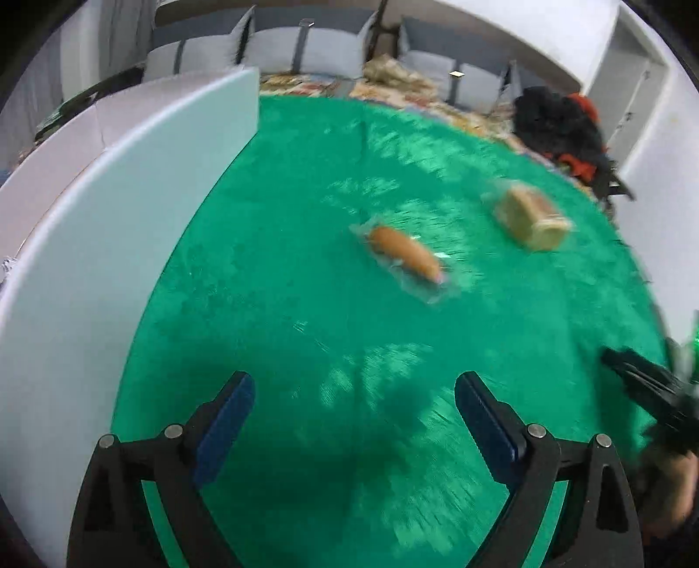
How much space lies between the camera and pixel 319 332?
0.167 metres

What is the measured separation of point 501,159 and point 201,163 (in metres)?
0.512

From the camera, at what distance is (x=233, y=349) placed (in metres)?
0.150

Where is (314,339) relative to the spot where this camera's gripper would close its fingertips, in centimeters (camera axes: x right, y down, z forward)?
(-2.3, -1.1, 3.3)

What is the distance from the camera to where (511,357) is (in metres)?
0.180

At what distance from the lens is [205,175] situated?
205mm

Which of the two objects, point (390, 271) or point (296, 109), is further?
point (296, 109)

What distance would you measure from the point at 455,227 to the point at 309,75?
1079 millimetres

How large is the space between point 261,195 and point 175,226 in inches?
3.44

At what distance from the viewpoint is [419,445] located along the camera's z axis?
137 millimetres

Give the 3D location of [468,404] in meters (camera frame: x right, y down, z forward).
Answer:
(0.047, 0.042, 0.096)

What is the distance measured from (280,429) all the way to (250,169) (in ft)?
0.834

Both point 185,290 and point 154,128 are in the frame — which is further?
point 185,290

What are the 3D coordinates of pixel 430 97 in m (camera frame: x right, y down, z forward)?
(0.325, -0.852, 0.862)

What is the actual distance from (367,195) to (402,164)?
0.326 feet

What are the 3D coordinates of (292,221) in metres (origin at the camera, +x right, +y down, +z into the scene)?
(-0.051, -0.066, 0.216)

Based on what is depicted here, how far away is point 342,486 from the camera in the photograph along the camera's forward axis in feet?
0.392

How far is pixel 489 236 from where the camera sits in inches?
10.17

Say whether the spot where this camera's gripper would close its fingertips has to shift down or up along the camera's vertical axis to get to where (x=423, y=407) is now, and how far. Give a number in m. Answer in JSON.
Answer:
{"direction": "down", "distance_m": 0.030}

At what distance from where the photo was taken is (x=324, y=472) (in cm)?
12.2

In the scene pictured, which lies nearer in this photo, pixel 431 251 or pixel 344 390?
pixel 344 390

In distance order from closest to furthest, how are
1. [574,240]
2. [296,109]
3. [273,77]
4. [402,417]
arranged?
[402,417], [574,240], [296,109], [273,77]

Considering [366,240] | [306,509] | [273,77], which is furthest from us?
[273,77]

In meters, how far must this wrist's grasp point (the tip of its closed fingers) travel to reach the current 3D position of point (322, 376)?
0.029

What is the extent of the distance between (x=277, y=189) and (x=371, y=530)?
0.279 meters

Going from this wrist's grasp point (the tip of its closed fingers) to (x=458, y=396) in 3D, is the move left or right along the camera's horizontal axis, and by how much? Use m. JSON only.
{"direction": "right", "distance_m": 0.047}

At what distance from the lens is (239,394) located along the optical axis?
0.311 feet
